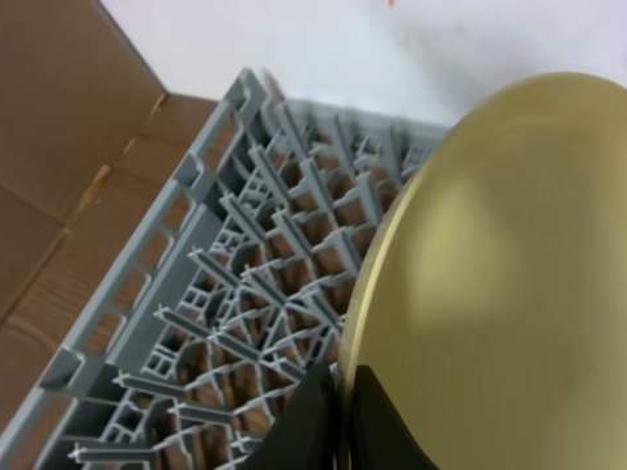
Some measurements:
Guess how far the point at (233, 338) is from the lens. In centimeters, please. 38.7 centimeters
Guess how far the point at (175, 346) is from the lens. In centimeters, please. 40.4 centimeters
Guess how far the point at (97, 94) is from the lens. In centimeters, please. 51.7 centimeters
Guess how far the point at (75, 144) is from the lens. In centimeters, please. 51.1 centimeters
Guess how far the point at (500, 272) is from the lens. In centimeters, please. 12.3 centimeters
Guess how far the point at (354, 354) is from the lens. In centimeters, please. 8.4 centimeters
